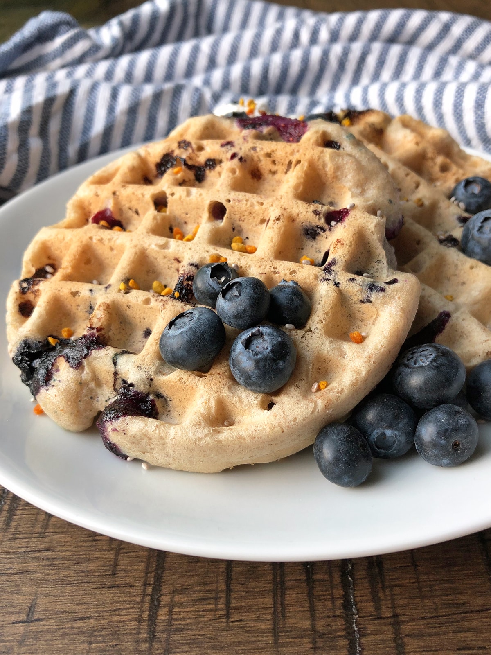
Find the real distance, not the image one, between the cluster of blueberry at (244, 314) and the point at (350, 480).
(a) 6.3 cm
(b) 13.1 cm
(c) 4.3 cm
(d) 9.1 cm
(c) 4.3 cm

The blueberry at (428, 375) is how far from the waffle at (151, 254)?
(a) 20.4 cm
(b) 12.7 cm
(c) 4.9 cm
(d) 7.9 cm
(d) 7.9 cm

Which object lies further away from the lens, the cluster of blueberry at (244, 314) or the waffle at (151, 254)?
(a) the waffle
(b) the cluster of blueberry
(a) the waffle

